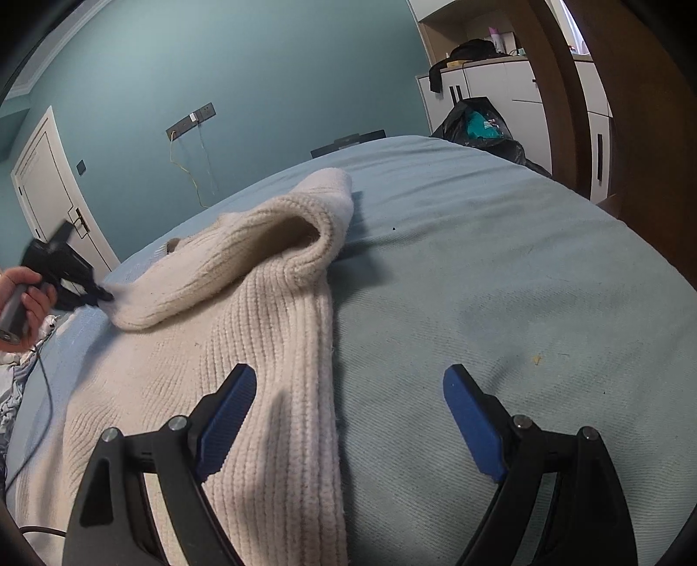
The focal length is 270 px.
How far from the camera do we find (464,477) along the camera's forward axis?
0.089 meters

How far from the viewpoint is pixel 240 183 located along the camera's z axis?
128.7 centimetres

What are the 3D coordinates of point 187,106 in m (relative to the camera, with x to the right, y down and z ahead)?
(-0.859, -0.991, 0.951)

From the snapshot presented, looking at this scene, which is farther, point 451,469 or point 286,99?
point 286,99

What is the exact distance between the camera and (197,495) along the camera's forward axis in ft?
0.131

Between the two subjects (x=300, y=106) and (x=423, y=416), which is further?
(x=300, y=106)

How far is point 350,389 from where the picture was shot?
0.142m

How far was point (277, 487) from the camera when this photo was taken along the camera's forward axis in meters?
0.089

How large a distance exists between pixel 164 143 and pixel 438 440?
1.671 meters

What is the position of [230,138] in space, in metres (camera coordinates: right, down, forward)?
(-0.626, -0.820, 1.131)

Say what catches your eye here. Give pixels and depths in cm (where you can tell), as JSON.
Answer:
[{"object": "white door", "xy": [48, 192]}, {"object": "sweater", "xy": [262, 348], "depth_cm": 15.1}, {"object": "light blue sheet", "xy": [501, 283]}, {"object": "black bag", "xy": [479, 126]}, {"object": "brown wooden post", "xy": [632, 131]}, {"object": "folded sleeve", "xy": [244, 253]}]

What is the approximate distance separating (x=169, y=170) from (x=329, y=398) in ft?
5.244

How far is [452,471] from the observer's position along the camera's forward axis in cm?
9.3

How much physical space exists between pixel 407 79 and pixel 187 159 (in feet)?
4.212

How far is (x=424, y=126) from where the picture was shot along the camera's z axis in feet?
4.187

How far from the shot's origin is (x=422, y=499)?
88 millimetres

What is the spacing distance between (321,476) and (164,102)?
5.525ft

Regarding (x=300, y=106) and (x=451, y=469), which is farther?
(x=300, y=106)
